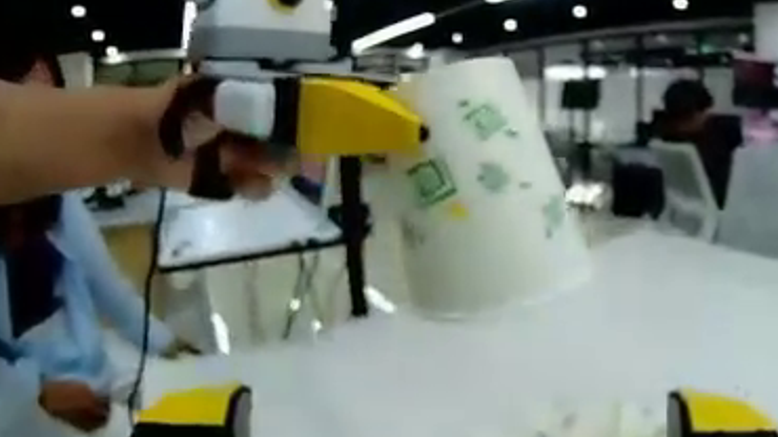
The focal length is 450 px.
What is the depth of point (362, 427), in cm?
42.1
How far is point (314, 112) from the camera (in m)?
0.151
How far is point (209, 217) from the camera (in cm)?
73.3
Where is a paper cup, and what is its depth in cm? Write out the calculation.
Pixel: (495, 242)
Edges: (440, 68), (507, 305)
Apparent span = √((507 − 440)² + (305 − 68)²) = 246 px
True span ≈ 8.1 cm
Depth = focal length × true span ÷ apparent span = 450 × 8.1 ÷ 246 = 14.8 cm
